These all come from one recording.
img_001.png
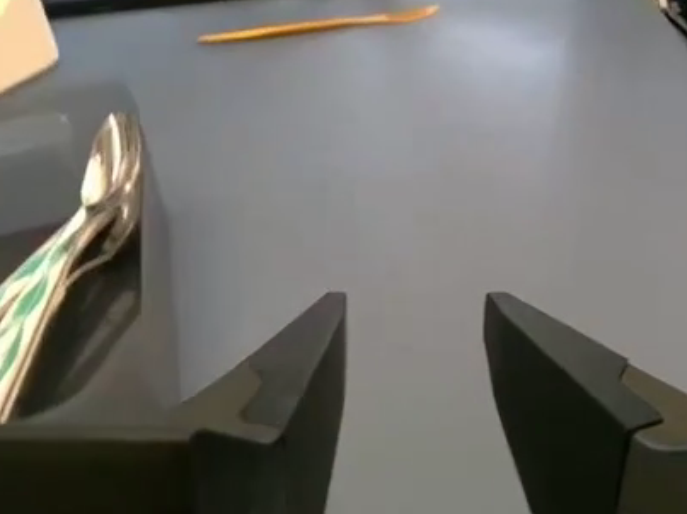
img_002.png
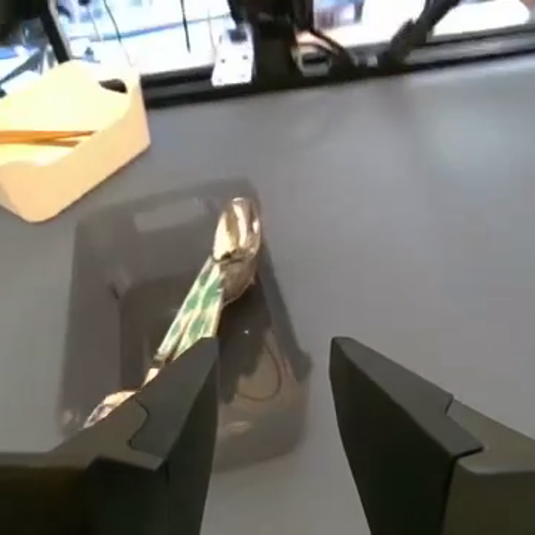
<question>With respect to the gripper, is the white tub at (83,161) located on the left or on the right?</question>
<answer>left</answer>
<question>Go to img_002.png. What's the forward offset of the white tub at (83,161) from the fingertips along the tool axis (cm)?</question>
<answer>41.7 centimeters</answer>
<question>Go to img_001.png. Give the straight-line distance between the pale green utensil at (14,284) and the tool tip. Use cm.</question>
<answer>22.1 centimeters</answer>
